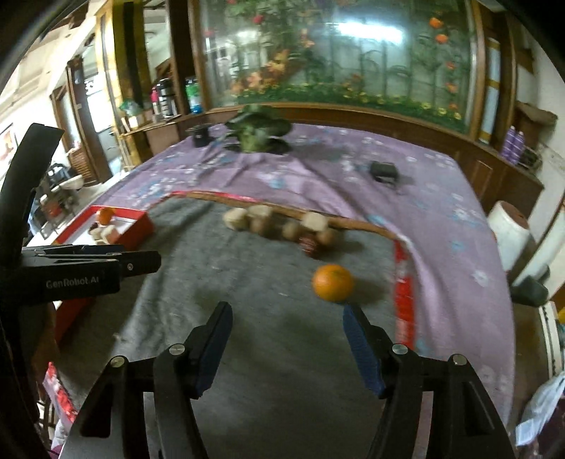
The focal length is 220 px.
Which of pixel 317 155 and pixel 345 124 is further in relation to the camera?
pixel 345 124

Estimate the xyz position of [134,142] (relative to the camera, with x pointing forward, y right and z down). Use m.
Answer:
(1.590, -1.504, -1.088)

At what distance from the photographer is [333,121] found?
3.579 feet

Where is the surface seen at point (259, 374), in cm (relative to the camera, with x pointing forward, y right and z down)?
(14.8, -2.0, 9.5)

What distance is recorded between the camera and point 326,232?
0.747ft

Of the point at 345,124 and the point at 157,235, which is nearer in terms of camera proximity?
the point at 157,235

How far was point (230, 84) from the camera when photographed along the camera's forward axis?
3.764 feet

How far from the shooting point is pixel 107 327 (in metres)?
0.170

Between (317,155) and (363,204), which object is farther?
(317,155)

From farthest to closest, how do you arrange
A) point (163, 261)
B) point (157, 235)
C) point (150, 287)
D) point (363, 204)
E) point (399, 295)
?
point (363, 204) → point (157, 235) → point (163, 261) → point (150, 287) → point (399, 295)

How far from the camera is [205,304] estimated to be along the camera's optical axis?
196mm

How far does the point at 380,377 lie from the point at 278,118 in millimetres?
461

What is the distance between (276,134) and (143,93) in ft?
7.119

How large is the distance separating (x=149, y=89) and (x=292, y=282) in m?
2.385

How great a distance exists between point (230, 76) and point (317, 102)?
2.147 ft

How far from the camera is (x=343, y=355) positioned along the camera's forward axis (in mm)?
154

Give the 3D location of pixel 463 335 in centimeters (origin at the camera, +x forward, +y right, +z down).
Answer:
(14.7, 17.4, 8.3)

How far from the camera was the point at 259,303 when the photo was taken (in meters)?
0.195

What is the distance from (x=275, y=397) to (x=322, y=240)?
0.513 ft

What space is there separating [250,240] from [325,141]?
39.4 cm

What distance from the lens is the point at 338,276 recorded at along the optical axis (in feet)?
0.583

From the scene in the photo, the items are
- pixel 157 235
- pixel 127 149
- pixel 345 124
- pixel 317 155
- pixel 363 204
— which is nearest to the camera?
pixel 157 235

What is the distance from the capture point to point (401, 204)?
29.5 cm
